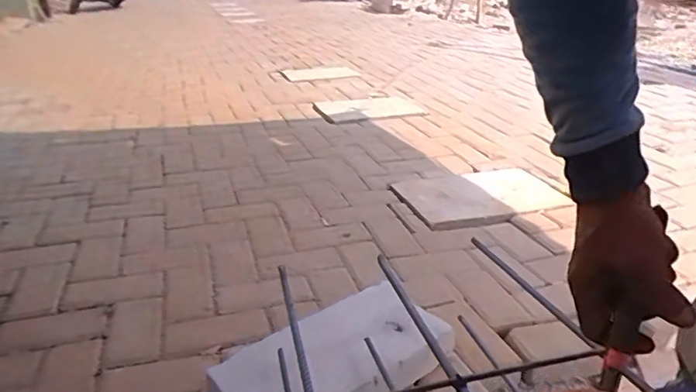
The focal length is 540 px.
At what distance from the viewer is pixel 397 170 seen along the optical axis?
1866 mm

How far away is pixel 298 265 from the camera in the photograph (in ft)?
4.255

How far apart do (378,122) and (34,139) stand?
56.92 inches

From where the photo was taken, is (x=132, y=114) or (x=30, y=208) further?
(x=132, y=114)

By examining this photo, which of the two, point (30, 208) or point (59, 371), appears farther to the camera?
point (30, 208)

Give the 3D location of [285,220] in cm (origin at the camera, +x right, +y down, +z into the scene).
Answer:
(-17.7, 6.9, 152.6)

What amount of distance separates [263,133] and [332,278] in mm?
1162

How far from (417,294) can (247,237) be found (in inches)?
19.84

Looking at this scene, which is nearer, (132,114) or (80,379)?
(80,379)

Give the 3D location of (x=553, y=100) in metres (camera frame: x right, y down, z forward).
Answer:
(0.154, -0.072, 0.403)

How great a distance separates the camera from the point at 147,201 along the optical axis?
163.2 centimetres

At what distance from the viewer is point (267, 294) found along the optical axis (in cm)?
118.8

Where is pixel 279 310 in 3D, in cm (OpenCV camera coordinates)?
(-14.4, 24.0, 112.9)

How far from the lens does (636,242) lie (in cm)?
37.8

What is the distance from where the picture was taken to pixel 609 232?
0.385 meters

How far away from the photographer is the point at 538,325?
1074 millimetres

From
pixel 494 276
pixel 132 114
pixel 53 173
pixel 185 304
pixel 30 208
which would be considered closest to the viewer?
pixel 185 304

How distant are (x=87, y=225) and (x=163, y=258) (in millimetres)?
312

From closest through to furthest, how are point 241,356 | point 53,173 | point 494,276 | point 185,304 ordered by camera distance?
point 241,356 → point 185,304 → point 494,276 → point 53,173

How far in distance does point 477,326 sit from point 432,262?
0.264 m

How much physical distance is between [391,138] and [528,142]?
53.6cm

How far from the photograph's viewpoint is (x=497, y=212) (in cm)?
158.6

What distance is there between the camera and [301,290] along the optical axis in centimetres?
121.0
